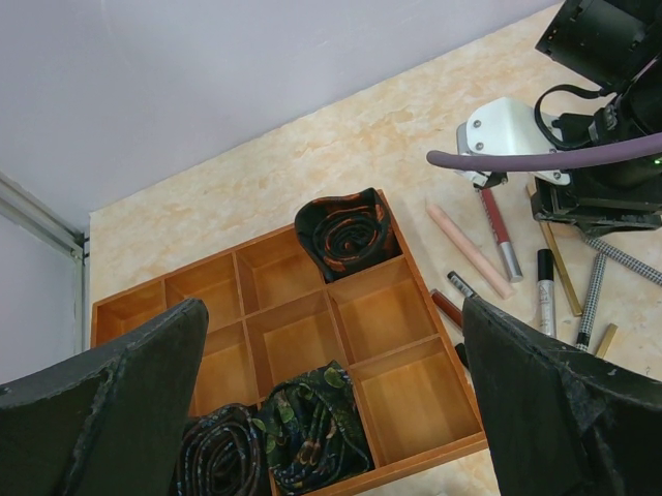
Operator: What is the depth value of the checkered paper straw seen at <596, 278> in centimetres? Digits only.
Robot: 40.6
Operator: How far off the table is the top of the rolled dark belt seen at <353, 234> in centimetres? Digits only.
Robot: 7.5
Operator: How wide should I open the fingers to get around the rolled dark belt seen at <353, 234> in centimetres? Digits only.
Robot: 8.7
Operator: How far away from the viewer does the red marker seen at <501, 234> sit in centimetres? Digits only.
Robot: 44.8
